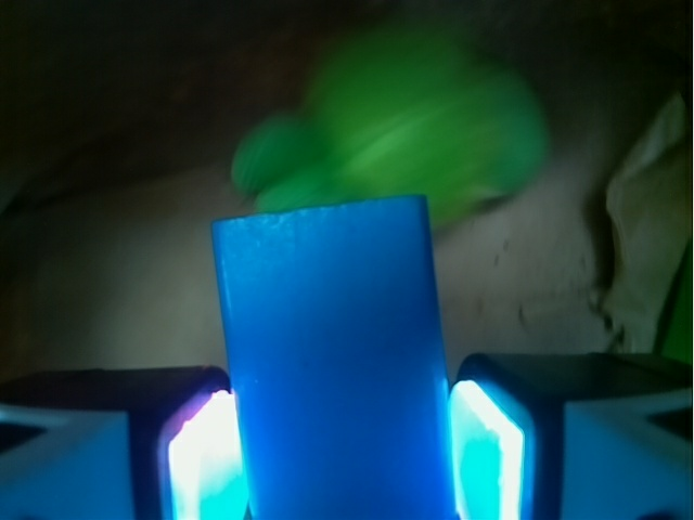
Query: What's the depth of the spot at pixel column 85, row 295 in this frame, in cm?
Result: Somewhere near 12.1 centimetres.
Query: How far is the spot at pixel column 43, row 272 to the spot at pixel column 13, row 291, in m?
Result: Around 0.016 metres, point to point.
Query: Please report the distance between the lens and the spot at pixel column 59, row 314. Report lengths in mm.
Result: The spot at pixel column 59, row 314 sits about 122 millimetres away.
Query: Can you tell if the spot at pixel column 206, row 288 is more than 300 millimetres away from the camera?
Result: no
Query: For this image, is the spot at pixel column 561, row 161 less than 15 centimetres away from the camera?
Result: yes
